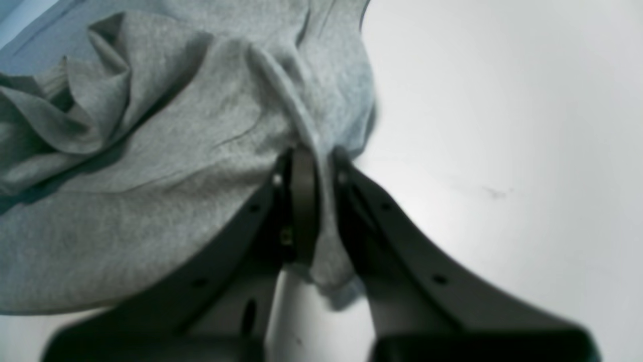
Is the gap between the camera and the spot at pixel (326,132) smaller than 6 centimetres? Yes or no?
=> No
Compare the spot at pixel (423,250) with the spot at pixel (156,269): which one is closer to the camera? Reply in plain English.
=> The spot at pixel (423,250), it seems.
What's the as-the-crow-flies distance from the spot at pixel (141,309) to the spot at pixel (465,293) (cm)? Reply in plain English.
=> Roughly 6.0 centimetres in a straight line.
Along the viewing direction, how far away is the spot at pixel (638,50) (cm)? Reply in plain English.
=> About 11.9 centimetres from the camera.
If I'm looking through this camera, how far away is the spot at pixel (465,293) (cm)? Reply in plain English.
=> It's 5.3 centimetres away.
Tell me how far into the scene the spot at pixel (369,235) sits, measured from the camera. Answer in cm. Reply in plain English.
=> It's 7.7 centimetres away.
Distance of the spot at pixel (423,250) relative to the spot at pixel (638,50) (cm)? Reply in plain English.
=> Estimated: 14.9 centimetres.
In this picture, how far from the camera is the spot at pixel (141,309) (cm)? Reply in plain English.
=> Close to 5.0 centimetres.
